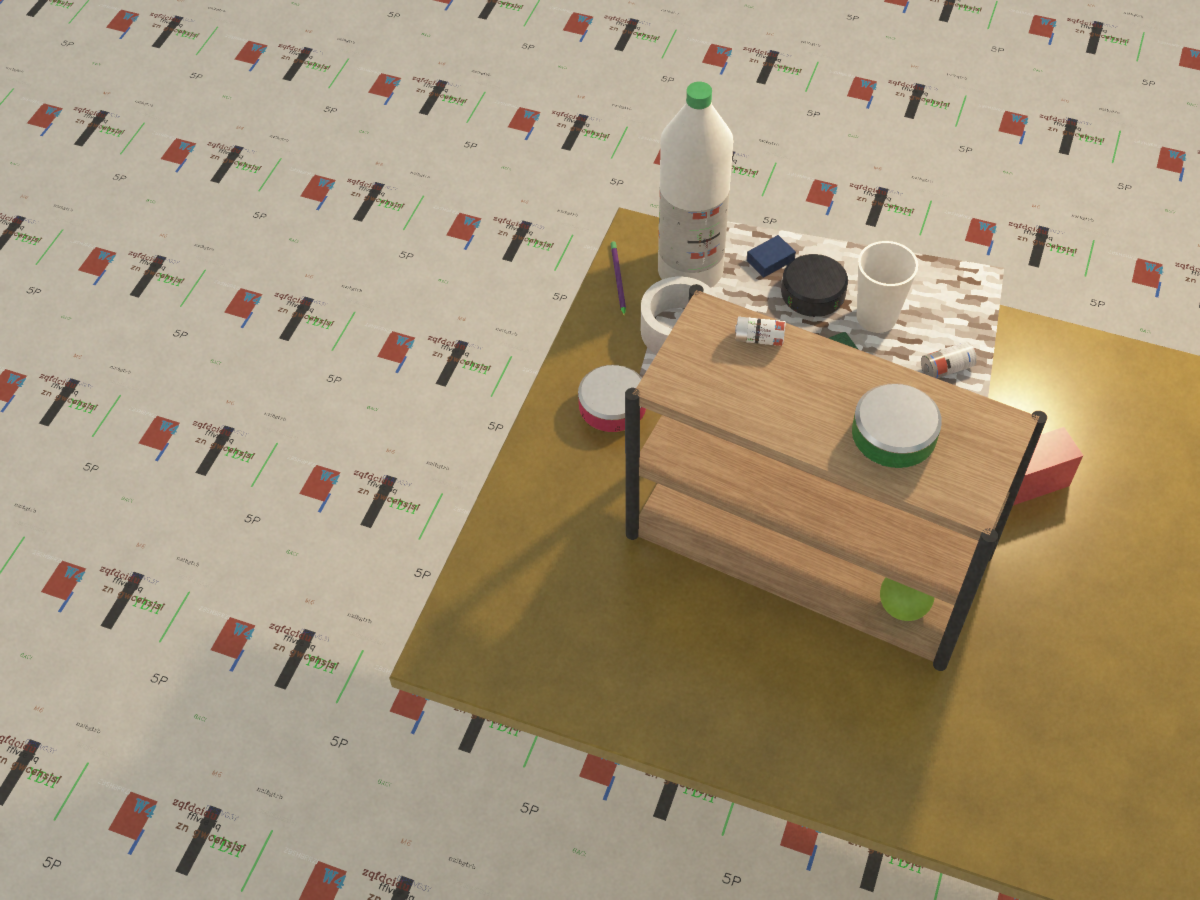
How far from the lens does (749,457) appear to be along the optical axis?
164.1cm

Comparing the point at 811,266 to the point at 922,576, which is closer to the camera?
the point at 922,576

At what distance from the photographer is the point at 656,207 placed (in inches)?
130.45

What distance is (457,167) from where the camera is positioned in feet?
11.137

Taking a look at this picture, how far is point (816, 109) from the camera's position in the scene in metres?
3.482

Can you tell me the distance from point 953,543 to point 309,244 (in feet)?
6.727

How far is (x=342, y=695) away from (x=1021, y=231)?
1.765 m

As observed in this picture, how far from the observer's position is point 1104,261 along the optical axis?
10.502ft

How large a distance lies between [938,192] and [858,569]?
182.6 centimetres

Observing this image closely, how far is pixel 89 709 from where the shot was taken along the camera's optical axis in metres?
2.647

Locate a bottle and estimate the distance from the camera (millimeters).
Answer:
(694, 190), 1809 millimeters

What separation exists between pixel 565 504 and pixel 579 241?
61.61 inches

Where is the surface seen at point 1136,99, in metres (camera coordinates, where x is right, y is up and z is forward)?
(1.258, 0.822, 3.482)

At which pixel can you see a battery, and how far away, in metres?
[760, 331], 1.544 metres

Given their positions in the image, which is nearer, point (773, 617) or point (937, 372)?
point (773, 617)

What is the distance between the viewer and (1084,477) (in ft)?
5.885

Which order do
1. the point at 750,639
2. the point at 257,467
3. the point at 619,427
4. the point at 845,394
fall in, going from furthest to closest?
the point at 257,467 > the point at 619,427 > the point at 750,639 > the point at 845,394

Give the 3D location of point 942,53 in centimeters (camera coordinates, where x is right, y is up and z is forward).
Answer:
(82.7, 95.7, 358.4)

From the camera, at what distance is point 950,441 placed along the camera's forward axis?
148.9cm
